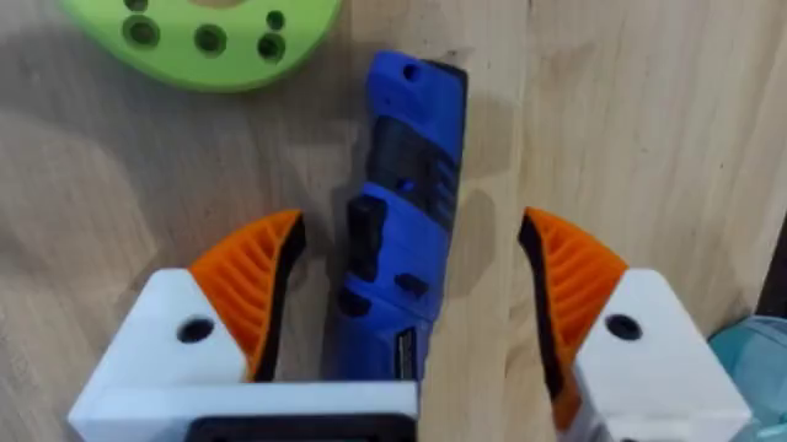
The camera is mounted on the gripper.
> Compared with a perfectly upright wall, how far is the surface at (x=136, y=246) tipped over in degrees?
90°.
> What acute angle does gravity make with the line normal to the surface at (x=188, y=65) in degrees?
1°.
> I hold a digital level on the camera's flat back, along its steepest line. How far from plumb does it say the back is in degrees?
57°.
